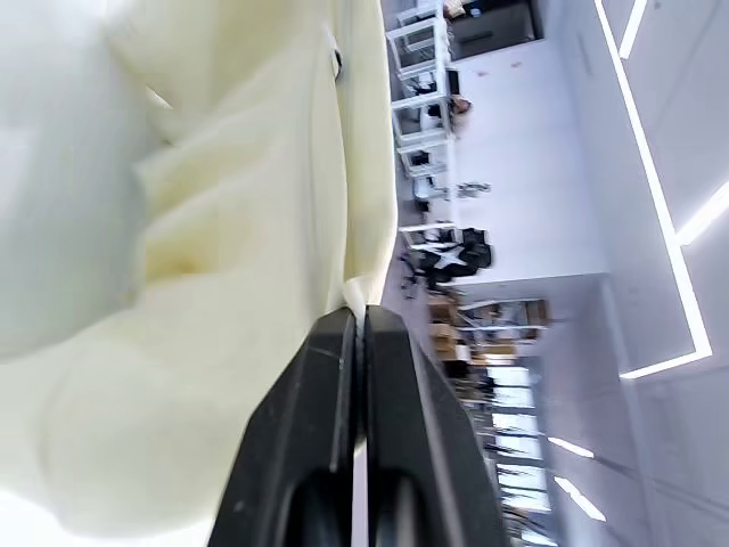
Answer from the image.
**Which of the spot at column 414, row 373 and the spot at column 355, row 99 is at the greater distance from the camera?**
The spot at column 355, row 99

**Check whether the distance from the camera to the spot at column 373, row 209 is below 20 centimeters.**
Yes

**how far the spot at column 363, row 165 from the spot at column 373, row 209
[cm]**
1.5 centimeters

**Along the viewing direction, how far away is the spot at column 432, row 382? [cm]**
6.5 centimeters

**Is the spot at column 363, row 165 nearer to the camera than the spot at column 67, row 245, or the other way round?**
The spot at column 363, row 165

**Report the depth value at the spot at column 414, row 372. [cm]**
6.5 centimeters

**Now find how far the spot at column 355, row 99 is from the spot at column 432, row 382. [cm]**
9.4 centimeters

